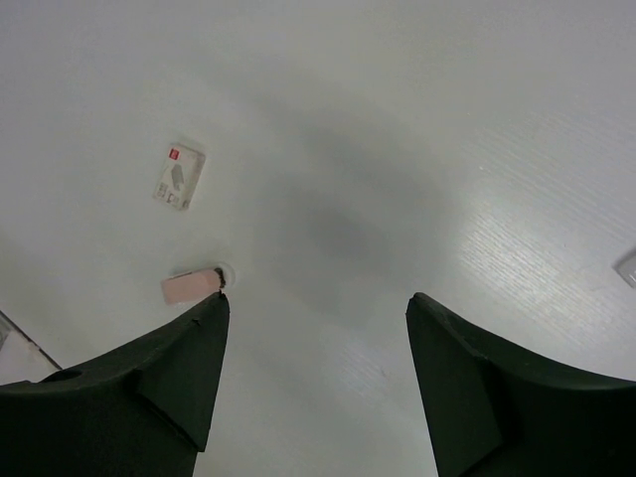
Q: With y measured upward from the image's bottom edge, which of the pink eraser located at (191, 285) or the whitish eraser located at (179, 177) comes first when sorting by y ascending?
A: the pink eraser
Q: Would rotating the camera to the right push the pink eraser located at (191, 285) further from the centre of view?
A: yes
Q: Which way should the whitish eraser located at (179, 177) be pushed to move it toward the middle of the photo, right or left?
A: right
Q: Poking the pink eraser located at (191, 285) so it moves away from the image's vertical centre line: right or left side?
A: right
